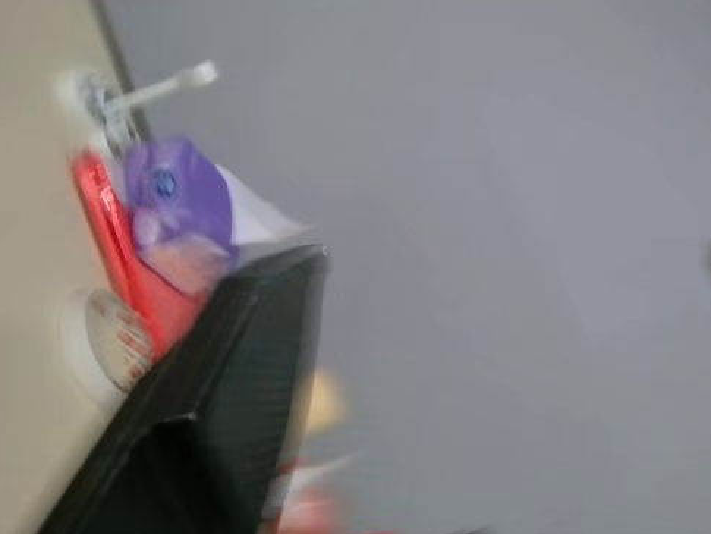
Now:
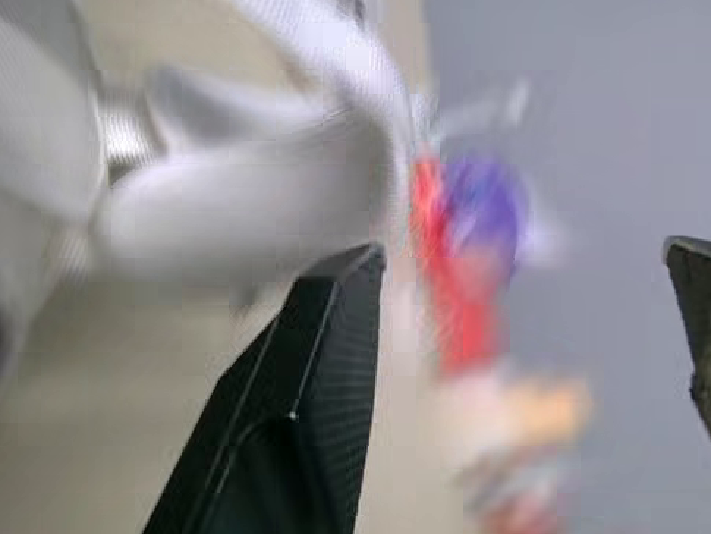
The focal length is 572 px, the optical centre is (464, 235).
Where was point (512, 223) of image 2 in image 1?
[222, 200]
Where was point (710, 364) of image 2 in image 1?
on the gripper
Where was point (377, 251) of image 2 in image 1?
on the gripper
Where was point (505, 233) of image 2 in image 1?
[213, 214]
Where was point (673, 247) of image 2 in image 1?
on the gripper
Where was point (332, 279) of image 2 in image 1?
on the gripper
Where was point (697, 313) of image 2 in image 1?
on the gripper
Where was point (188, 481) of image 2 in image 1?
on the gripper
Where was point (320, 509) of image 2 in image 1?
on the gripper
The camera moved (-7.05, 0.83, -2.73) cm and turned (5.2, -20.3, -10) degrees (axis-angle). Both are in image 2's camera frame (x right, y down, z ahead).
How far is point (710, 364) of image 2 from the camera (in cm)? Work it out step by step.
In image 1: it moves with the camera, so can't triangulate
Estimated depth ≈ 8.5 cm
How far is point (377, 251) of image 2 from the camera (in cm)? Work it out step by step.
In image 1: it moves with the camera, so can't triangulate
Estimated depth ≈ 10.2 cm
